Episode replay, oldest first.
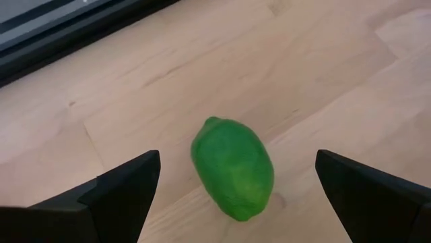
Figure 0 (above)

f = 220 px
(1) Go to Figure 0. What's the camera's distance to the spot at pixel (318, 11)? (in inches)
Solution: 7.8 inches
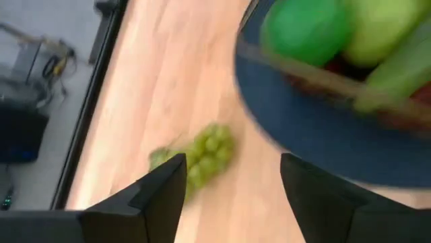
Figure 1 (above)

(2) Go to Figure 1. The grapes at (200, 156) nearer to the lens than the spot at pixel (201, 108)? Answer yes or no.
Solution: Yes
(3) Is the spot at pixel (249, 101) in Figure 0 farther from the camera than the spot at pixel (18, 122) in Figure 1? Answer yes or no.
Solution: No
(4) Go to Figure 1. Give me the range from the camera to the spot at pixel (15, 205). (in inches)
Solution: 85.9 inches
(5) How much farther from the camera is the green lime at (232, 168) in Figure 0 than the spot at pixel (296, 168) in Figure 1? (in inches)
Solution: 1.2 inches
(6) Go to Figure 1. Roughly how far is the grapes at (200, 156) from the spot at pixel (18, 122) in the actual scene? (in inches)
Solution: 104.8 inches
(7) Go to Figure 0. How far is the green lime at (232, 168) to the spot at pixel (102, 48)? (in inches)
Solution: 6.2 inches
